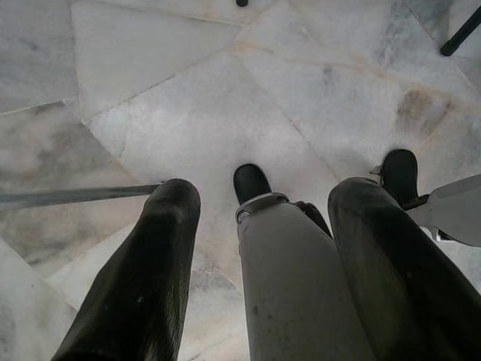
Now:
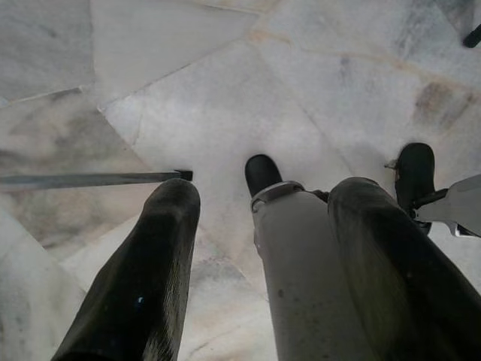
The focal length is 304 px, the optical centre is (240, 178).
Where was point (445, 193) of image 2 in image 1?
[426, 199]
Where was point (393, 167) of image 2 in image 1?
[378, 173]
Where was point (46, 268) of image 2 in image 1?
[32, 285]
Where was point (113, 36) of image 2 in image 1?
[96, 49]
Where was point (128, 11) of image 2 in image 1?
[110, 24]
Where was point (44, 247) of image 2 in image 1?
[29, 263]
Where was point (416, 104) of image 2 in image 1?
[398, 111]
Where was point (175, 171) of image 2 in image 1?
[162, 182]
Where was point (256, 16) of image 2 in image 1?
[239, 27]
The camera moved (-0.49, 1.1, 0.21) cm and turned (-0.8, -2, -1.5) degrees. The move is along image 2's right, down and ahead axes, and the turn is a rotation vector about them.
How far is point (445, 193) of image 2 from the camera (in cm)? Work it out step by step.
Match in image 1: (426, 199)
Lens distortion: small
With the camera's turn undone = (426, 199) rotated by (0.8, 2, 1.5) degrees = (440, 200)
Parallax in y = 200 - 193 = 7 px, too small to triangulate
Depth: about 47.4 cm
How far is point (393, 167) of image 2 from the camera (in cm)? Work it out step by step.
Match in image 1: (378, 173)
Lens distortion: small
With the camera's turn undone = (378, 173) rotated by (0.8, 2, 1.5) degrees = (391, 172)
Parallax in y = 172 - 167 = 5 px, too small to triangulate
Depth: about 61.4 cm
